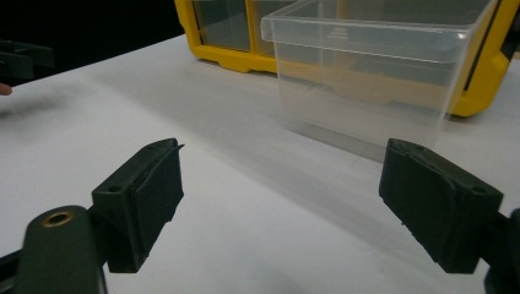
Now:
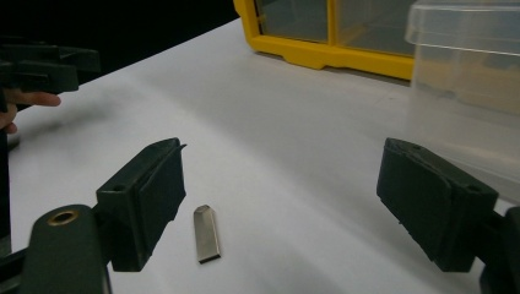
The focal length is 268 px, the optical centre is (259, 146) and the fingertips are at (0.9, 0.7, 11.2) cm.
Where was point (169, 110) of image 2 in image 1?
[118, 103]
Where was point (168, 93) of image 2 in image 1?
[118, 89]
